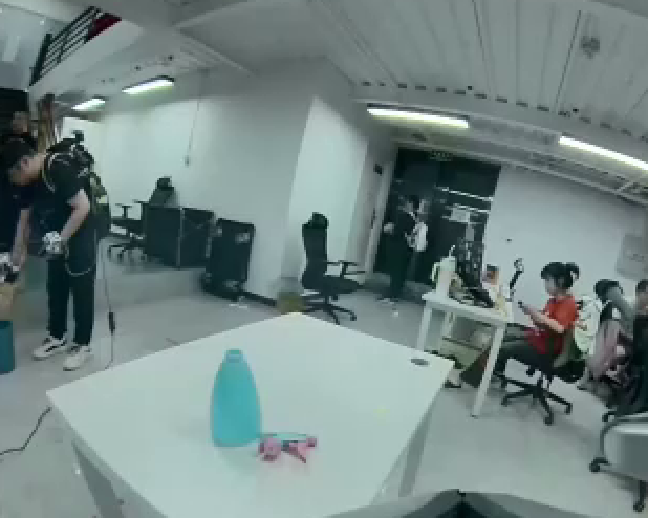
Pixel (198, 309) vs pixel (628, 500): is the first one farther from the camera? Yes.
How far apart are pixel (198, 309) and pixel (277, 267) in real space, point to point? 0.98 m.
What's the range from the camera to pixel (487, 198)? 4.74 m.
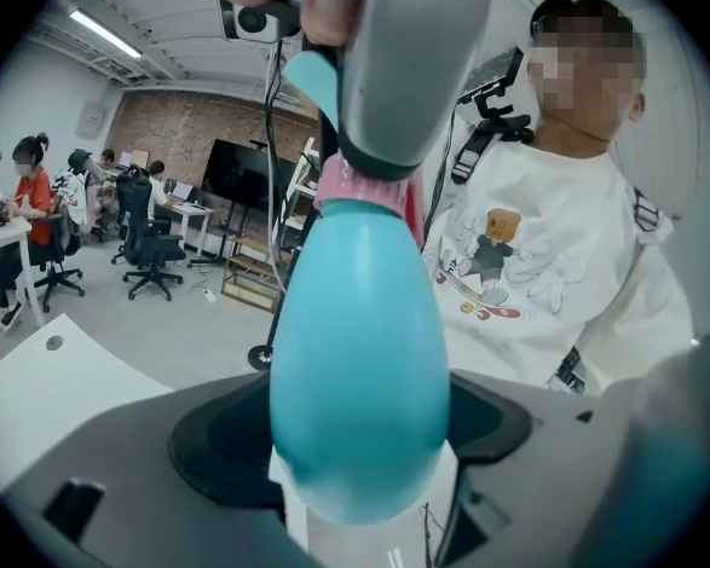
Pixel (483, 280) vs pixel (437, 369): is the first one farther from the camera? Yes.
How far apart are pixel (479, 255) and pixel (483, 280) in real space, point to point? 0.04 m.
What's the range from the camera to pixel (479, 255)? 0.21 m.
